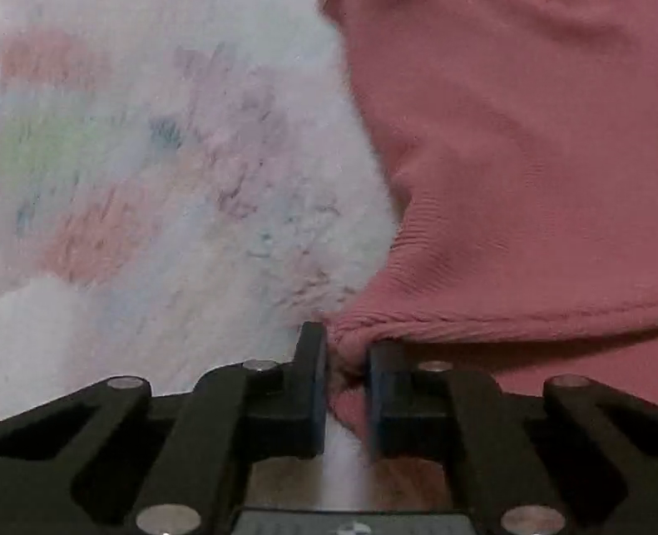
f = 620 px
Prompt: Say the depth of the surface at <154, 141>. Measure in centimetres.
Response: 17.0

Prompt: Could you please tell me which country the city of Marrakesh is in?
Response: Marrakesh is in Morocco.

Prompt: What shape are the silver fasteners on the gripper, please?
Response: Round, like discs

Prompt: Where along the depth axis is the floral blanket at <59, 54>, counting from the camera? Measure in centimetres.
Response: 17.0

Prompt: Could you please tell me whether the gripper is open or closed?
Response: The gripper is nearly closed, with its jaws pinching a bit of fabric.

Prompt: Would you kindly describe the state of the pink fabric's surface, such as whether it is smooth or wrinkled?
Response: Slightly wrinkled

